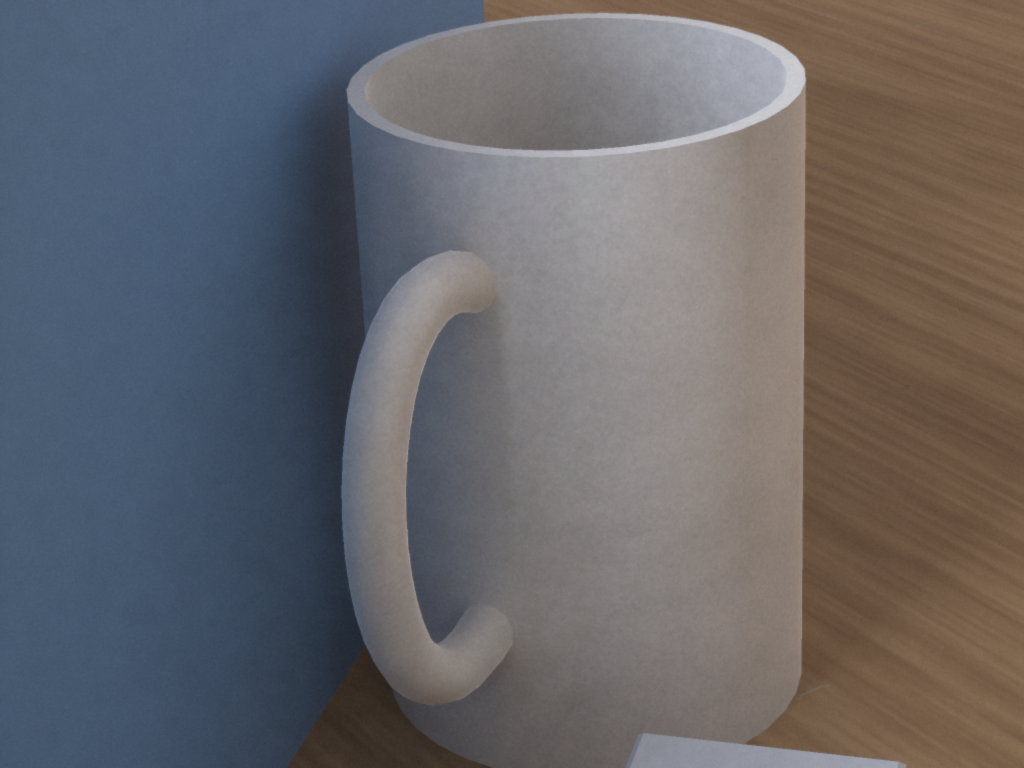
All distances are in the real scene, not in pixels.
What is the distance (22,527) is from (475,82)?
0.495ft

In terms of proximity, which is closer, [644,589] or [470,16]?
[644,589]

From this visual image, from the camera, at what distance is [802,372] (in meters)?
0.429

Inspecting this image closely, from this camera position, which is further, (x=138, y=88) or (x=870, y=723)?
(x=870, y=723)

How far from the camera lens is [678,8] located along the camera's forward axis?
850 millimetres

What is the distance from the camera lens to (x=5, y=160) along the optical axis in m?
0.317

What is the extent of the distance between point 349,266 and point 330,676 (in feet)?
0.249

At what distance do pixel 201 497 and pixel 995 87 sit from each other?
1.423 ft

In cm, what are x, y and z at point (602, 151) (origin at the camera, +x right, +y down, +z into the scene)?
(1.4, -3.6, 38.1)

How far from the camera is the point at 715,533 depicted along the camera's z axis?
1.359 ft

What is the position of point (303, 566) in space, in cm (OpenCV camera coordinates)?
(-3.7, 3.2, 43.6)

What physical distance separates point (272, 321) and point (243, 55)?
0.154ft

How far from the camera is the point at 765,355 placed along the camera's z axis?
40.9 centimetres

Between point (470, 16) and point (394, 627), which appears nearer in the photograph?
point (394, 627)

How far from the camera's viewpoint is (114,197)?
34.9cm

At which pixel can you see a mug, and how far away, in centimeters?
(579, 384), 39.6 centimeters

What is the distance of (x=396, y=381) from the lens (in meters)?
0.372

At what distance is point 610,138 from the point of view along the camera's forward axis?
456 millimetres
